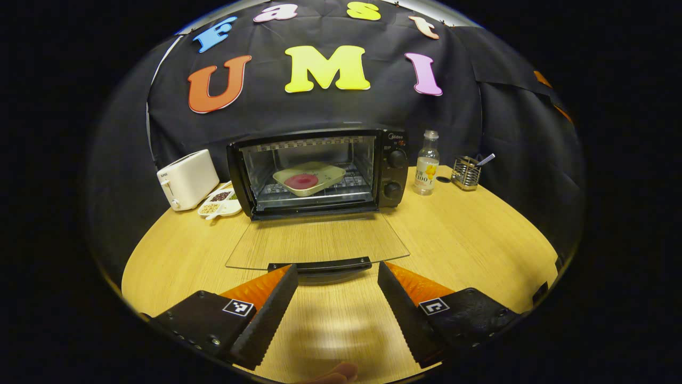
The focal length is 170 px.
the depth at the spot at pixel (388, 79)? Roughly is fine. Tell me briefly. Estimated at 0.53 m.
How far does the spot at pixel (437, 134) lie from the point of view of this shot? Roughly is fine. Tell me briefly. Looks like 0.33 m.
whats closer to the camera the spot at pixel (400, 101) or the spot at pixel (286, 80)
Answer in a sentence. The spot at pixel (286, 80) is closer to the camera.
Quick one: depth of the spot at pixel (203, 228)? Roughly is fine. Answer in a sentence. It's about 0.32 m away.
